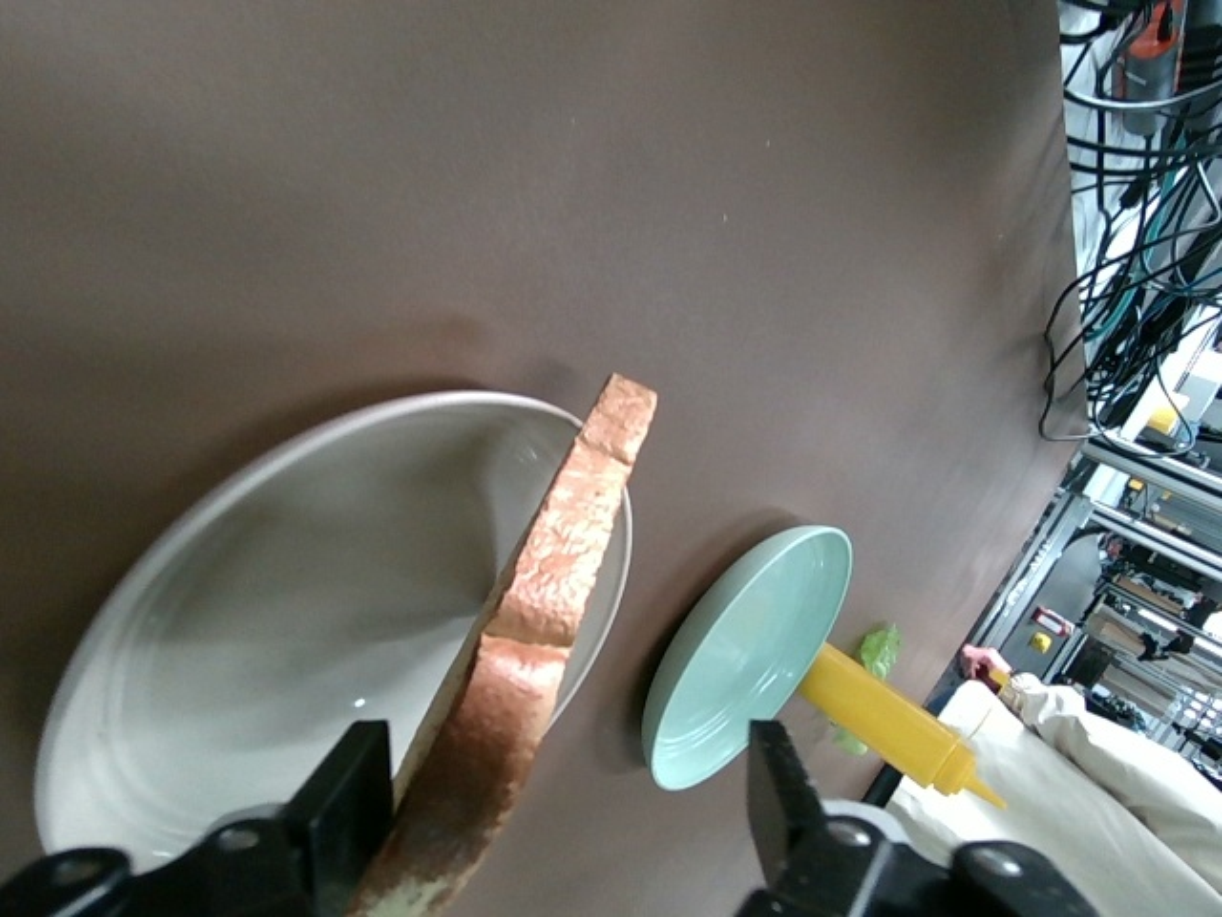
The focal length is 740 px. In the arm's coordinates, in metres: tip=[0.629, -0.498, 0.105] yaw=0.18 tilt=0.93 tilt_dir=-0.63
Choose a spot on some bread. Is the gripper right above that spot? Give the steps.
Bread: at (464, 768)
Where the gripper would land: (348, 518)
Error right in the image ≈ -0.025 m (as if seen from straight overhead; perspective puts the point's pixel right of the landing spot)
Error up in the image ≈ 0.024 m (as if seen from straight overhead; perspective puts the point's pixel below the landing spot)
Image right, in the arm's axes = (cos(yaw), sin(yaw)) = (cos(0.18), sin(0.18)) = (0.984, 0.179)
Image up, in the arm's axes = (-sin(yaw), cos(yaw)) = (-0.179, 0.984)
Move = error right * image right + error up * image up = -0.025 * (0.984, 0.179) + 0.024 * (-0.179, 0.984) = (-0.029, 0.019) m
New position = tip + move = (0.629, -0.498) + (-0.029, 0.019) = (0.600, -0.479) m
Distance to move = sqrt((-0.029)^2 + 0.019^2) = 0.035 m
Lined up (within 0.02 m)? 0.035 >= 0.02, so no
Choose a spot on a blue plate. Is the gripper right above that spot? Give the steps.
Blue plate: at (745, 648)
Where the gripper would land: (348, 518)
Error right in the image ≈ 0.222 m
Error up in the image ≈ -0.277 m
Image right, in the arm's axes = (cos(yaw), sin(yaw)) = (cos(0.18), sin(0.18)) = (0.984, 0.179)
Image up, in the arm's axes = (-sin(yaw), cos(yaw)) = (-0.179, 0.984)
Move = error right * image right + error up * image up = 0.222 * (0.984, 0.179) + (-0.277) * (-0.179, 0.984) = (0.268, -0.233) m
New position = tip + move = (0.629, -0.498) + (0.268, -0.233) = (0.897, -0.731) m
Distance to move = sqrt(0.268^2 + (-0.233)^2) = 0.355 m
Lined up (within 0.02 m)? 0.355 >= 0.02, so no
